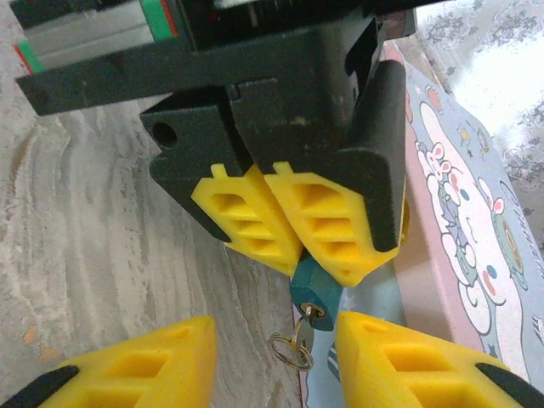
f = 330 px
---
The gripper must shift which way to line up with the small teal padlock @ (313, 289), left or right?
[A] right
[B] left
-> A
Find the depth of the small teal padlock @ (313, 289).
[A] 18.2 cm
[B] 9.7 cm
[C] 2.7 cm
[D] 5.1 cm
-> B
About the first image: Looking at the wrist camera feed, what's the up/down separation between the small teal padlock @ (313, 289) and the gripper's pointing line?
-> up: 0.8 cm
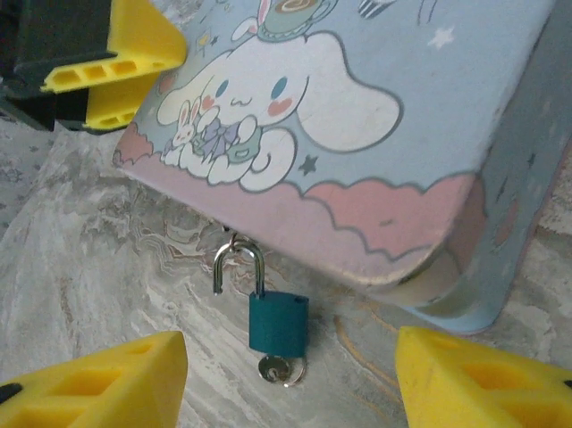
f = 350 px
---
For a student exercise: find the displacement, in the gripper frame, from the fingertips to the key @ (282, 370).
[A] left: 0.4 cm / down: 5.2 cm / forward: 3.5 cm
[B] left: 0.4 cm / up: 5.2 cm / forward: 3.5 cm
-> A
